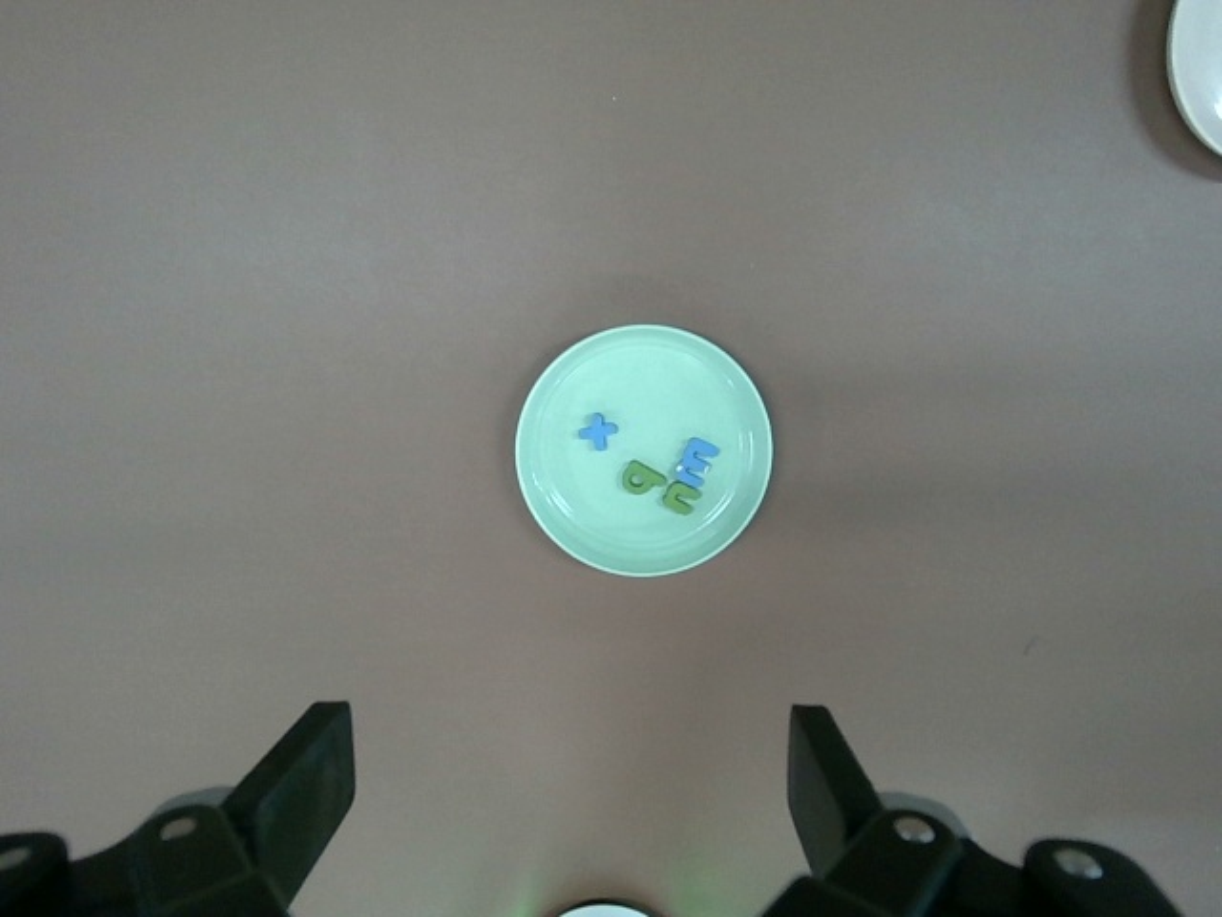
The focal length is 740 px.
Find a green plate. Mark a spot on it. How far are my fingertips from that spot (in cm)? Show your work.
Where the fingertips would meet: pixel (570, 746), depth ~ 16.4 cm
Green plate: pixel (573, 516), depth ~ 60.8 cm
Ahead = object depth - fingertip depth = 60.8 - 16.4 = 44.4 cm
Right of the fingertips ~ -2.5 cm
Down from the fingertips ~ -2.1 cm
Straight-line distance = sqrt(ahead**2 + right**2 + down**2) = sqrt(44.4**2 + (-2.5)**2 + (-2.1)**2) = 44.5 cm
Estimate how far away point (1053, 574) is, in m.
0.627
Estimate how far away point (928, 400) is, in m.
0.595
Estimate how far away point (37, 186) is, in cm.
55.7
